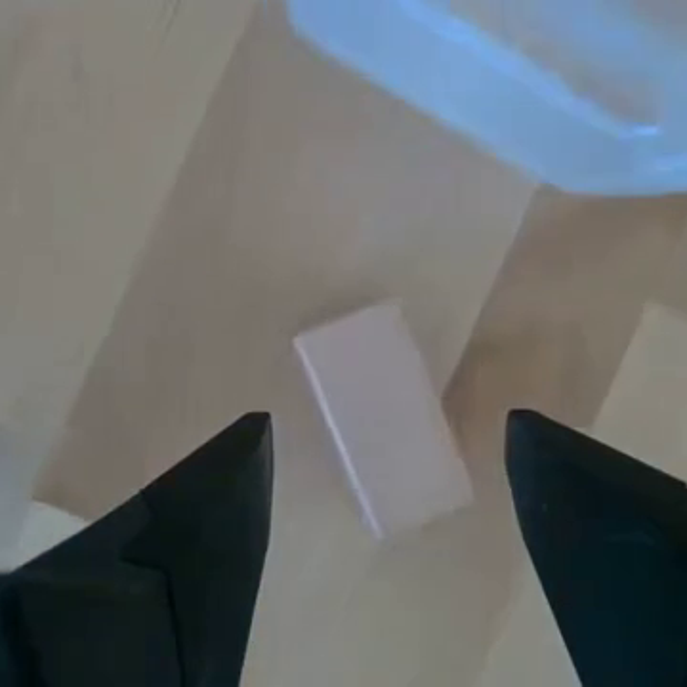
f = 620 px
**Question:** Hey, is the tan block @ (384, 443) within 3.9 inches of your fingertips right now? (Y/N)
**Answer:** Y

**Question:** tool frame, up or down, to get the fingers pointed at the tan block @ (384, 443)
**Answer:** down

